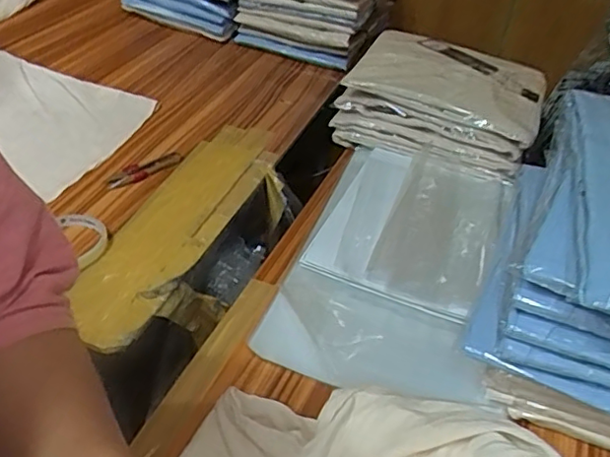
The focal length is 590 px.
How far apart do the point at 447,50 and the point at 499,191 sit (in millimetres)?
248

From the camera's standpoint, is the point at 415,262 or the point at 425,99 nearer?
the point at 415,262

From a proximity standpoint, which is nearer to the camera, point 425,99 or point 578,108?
point 578,108

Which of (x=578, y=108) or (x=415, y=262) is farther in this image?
(x=415, y=262)

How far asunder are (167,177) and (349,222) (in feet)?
0.755

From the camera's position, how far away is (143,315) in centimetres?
57.7

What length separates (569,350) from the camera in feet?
1.422

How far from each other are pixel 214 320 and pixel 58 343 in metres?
0.329

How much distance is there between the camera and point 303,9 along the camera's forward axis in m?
0.988

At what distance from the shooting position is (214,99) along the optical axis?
2.982ft

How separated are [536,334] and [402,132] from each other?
0.412 m

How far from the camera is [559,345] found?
1.429 ft

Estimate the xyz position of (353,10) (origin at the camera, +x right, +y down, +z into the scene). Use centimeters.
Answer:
(7.8, -35.3, 95.9)

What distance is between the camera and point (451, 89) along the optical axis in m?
0.798

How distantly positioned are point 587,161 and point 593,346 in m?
0.141

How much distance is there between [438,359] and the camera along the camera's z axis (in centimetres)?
54.7

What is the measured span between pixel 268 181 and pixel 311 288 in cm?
20.2

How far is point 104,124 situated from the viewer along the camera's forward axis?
0.816 m

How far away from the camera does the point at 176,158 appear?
2.518ft

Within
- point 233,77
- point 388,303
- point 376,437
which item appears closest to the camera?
point 376,437

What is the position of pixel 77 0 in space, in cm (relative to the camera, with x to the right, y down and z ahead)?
(-44.2, -44.3, 115.2)

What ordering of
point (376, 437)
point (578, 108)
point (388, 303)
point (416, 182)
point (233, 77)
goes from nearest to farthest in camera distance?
point (376, 437), point (578, 108), point (388, 303), point (416, 182), point (233, 77)

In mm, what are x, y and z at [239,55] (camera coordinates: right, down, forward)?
(-113, -301, 1033)
